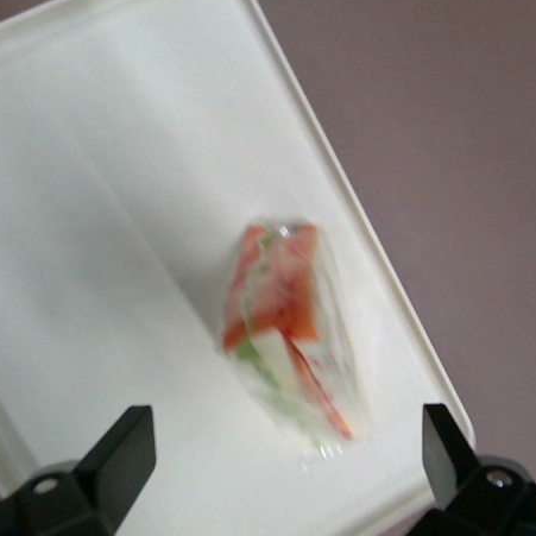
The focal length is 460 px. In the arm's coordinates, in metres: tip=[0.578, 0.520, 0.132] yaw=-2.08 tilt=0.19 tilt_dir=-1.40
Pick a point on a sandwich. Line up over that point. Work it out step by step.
Sandwich: pixel (287, 334)
Going straight down, the gripper lands at: (282, 360)
Gap right in the image ≈ 0.002 m
Gap up in the image ≈ 0.014 m
Image right, in the arm's axes = (cos(yaw), sin(yaw)) = (cos(-2.08), sin(-2.08)) = (-0.487, -0.873)
Image up, in the arm's axes = (-sin(yaw), cos(yaw)) = (0.873, -0.487)
Move = gap right * image right + gap up * image up = 0.002 * (-0.487, -0.873) + 0.014 * (0.873, -0.487) = (0.011, -0.009) m
Goal = tip + move = (0.578, 0.520) + (0.011, -0.009) = (0.589, 0.511) m
Distance to move = sqrt(0.011^2 + (-0.009)^2) = 0.014 m
Lined up before the move (within 0.02 m)? 0.014 < 0.02, so yes
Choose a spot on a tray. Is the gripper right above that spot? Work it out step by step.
Tray: pixel (79, 202)
Going straight down, the gripper lands at: (282, 360)
Gap right in the image ≈ -0.116 m
Gap up in the image ≈ 0.084 m
Image right, in the arm's axes = (cos(yaw), sin(yaw)) = (cos(-2.08), sin(-2.08)) = (-0.487, -0.873)
Image up, in the arm's axes = (-sin(yaw), cos(yaw)) = (0.873, -0.487)
Move = gap right * image right + gap up * image up = -0.116 * (-0.487, -0.873) + 0.084 * (0.873, -0.487) = (0.130, 0.060) m
Goal = tip + move = (0.578, 0.520) + (0.130, 0.060) = (0.708, 0.580) m
Distance to move = sqrt(0.130^2 + 0.060^2) = 0.143 m
Lined up (within 0.02 m)? 0.143 >= 0.02, so no
